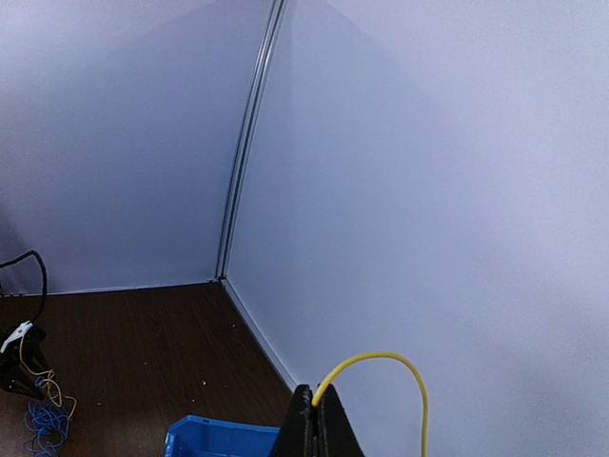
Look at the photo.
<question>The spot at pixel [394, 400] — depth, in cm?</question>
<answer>48.1 centimetres.</answer>
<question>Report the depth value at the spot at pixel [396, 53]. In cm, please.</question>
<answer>46.1 centimetres.</answer>
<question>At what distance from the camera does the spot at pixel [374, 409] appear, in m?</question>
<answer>0.515 metres.</answer>
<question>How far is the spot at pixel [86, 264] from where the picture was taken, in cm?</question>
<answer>76.3 centimetres.</answer>
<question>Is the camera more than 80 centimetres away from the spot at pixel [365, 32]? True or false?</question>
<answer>False.</answer>
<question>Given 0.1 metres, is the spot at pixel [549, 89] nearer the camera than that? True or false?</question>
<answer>False.</answer>
